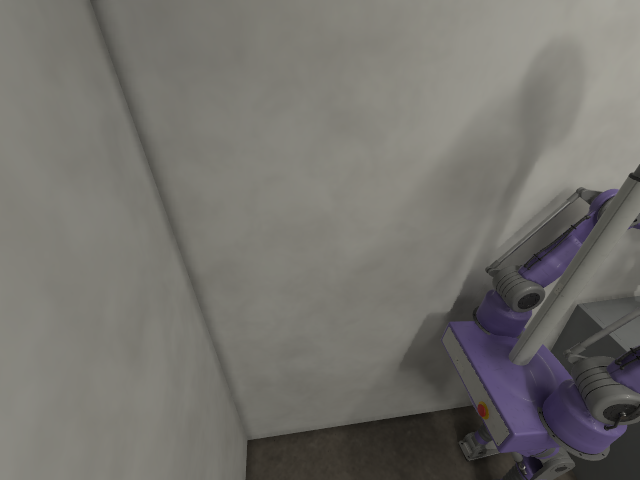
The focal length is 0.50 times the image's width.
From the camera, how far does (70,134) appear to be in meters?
0.53

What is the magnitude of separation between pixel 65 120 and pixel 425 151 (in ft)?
2.58

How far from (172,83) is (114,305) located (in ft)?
1.58

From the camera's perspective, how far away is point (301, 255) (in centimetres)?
104.8

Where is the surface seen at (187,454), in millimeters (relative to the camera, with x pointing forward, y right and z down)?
(872, -347, 562)

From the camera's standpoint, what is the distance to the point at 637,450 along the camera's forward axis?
3.876ft

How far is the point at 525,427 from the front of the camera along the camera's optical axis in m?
0.86

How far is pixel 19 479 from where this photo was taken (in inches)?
14.77

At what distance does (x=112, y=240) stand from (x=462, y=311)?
120.1 cm

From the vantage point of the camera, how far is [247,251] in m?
1.01

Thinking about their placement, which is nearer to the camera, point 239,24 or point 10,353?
point 10,353

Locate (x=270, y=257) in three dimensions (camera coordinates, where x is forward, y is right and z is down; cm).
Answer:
(103.7, -15.4, 5.5)

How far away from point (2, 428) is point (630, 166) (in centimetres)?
151.1

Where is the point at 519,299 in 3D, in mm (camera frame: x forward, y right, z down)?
(1026, 615, 183)

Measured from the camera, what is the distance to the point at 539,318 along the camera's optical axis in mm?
890

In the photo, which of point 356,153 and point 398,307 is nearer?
point 356,153

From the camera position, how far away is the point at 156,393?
0.73 m

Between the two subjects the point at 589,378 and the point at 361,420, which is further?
the point at 361,420

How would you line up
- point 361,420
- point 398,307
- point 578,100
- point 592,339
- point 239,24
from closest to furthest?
point 239,24 → point 592,339 → point 578,100 → point 398,307 → point 361,420

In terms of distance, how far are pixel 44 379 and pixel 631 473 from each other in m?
1.81

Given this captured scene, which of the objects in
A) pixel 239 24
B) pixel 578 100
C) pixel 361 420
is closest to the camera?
pixel 239 24

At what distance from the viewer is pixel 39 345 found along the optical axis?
16.70 inches

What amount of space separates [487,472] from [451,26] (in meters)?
1.77
